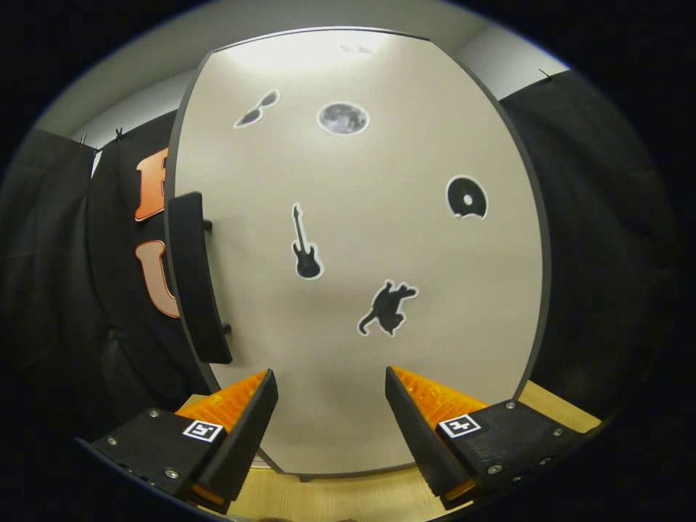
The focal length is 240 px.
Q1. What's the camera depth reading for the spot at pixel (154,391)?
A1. 24.8 inches

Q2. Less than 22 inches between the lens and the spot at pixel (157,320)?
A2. nope

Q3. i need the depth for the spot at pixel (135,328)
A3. 26.7 inches

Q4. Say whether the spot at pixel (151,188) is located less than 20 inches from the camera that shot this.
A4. nope

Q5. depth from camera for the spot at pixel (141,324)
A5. 27.7 inches

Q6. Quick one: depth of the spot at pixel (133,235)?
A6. 26.4 inches

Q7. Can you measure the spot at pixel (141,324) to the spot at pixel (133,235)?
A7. 18.3 inches

